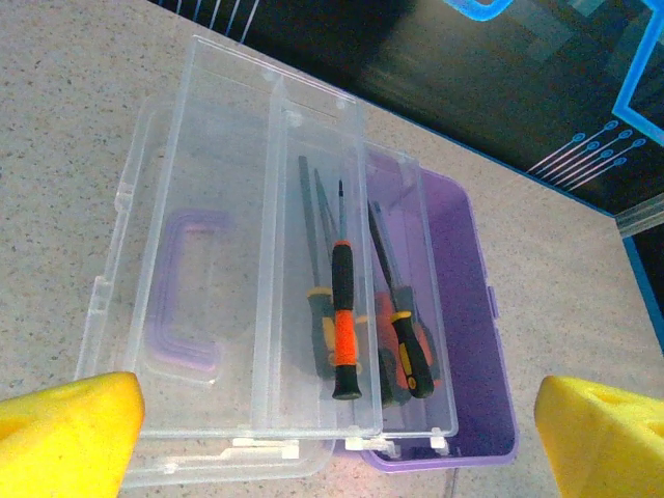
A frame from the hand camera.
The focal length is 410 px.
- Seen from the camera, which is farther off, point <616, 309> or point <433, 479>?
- Point <616, 309>
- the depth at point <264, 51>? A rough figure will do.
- 490 millimetres
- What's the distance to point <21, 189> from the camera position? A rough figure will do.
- 286 millimetres
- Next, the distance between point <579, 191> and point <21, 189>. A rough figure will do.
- 806 millimetres
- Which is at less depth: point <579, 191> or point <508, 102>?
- Point <508, 102>
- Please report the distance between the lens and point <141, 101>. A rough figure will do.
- 364 millimetres
